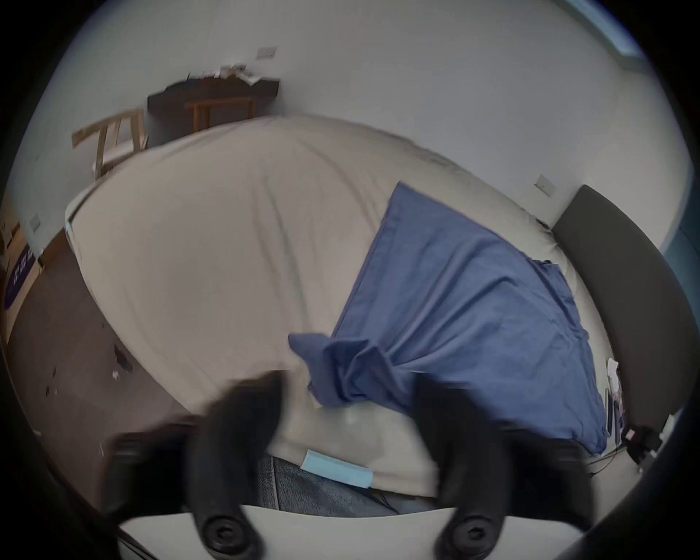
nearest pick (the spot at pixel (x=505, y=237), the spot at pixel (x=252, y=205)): the spot at pixel (x=252, y=205)
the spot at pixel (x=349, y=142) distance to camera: 26 inches
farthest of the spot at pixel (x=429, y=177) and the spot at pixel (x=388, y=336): the spot at pixel (x=429, y=177)
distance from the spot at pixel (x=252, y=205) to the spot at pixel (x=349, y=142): 23 inches
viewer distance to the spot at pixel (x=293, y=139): 21 inches
